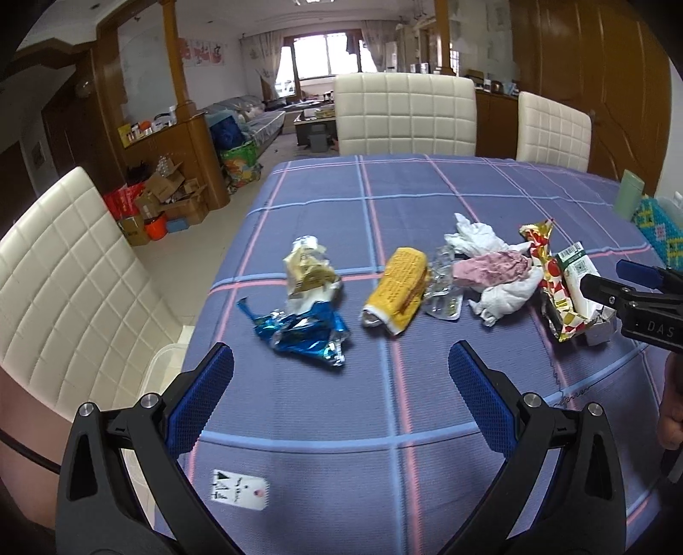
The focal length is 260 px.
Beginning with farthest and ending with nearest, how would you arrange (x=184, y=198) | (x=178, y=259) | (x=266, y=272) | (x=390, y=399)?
1. (x=184, y=198)
2. (x=178, y=259)
3. (x=266, y=272)
4. (x=390, y=399)

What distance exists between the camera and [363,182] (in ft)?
1.422

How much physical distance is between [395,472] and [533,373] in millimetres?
138

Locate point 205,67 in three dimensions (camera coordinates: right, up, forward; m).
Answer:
(-2.072, 3.165, 2.685)

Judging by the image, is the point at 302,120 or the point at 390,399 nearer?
the point at 390,399

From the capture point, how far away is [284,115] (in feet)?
13.040

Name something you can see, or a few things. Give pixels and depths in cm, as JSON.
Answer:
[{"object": "gold-and-white wrapper", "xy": [309, 268], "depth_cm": 23.0}, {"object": "silver blister pack", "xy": [444, 290], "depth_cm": 21.2}, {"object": "yellow pack", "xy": [398, 286], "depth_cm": 22.0}, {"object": "blue foil wrapper", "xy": [303, 333], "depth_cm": 19.8}, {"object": "purple plaid tablecloth", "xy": [383, 205], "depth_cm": 37.1}]

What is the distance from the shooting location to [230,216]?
78.28 inches

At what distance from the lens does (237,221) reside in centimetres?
191.9

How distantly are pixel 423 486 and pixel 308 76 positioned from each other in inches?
245.31

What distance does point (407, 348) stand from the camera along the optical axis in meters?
0.204

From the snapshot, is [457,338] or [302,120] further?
[302,120]

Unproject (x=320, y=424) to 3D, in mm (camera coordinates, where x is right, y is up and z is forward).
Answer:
(-14, -105, 164)

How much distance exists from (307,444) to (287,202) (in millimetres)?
345

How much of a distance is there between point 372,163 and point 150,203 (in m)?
2.077

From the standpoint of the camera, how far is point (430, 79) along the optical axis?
528mm

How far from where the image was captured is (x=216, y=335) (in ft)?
0.747

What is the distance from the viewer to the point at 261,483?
0.430 feet
